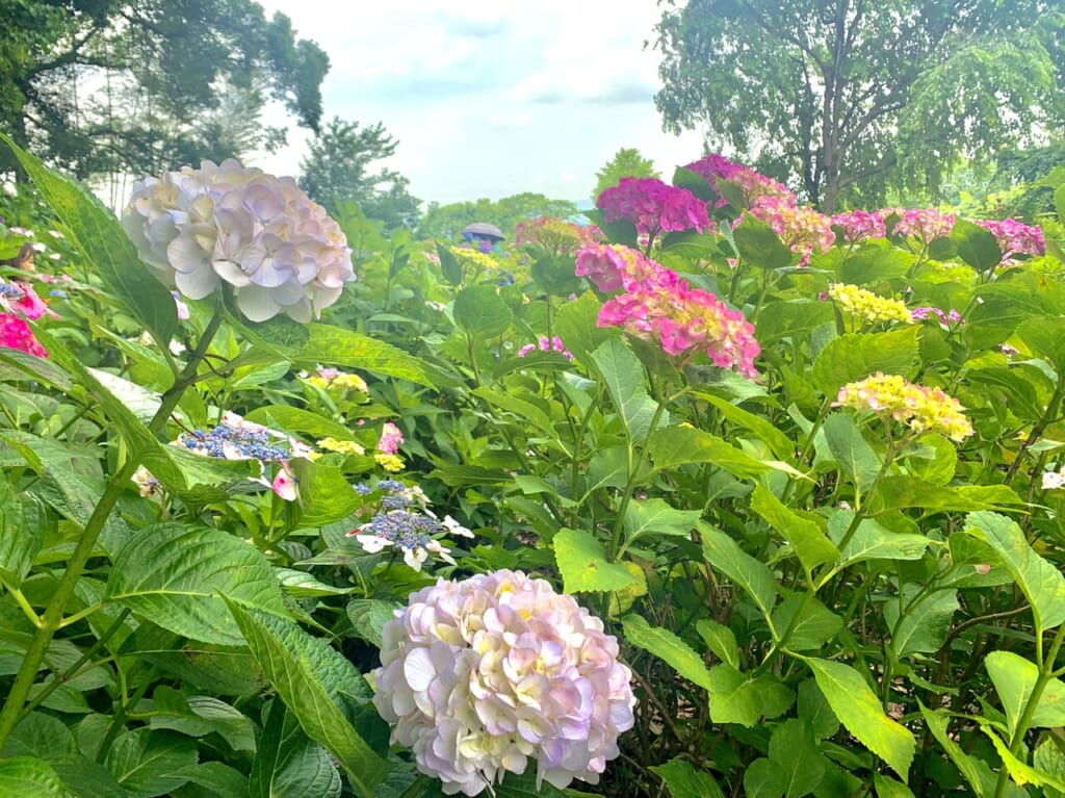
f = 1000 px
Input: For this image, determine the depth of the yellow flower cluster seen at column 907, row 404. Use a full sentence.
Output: The yellow flower cluster seen at column 907, row 404 lies at roughly 39.4 inches from the camera.
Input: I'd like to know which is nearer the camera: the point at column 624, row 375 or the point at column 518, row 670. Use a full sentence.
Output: In this photo, of the point at column 624, row 375 and the point at column 518, row 670, the one closer to the camera is the point at column 518, row 670.
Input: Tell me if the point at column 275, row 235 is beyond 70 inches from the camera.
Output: no
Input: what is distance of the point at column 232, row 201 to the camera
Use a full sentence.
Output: Seen from the camera, the point at column 232, row 201 lies at a depth of 32.2 inches.
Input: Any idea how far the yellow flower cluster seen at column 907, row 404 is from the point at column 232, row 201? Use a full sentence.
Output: The distance separating the yellow flower cluster seen at column 907, row 404 and the point at column 232, row 201 is roughly 26.4 inches.
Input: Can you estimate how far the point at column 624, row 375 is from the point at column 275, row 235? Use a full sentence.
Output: A string stretched from the point at column 275, row 235 to the point at column 624, row 375 would measure 17.7 inches.
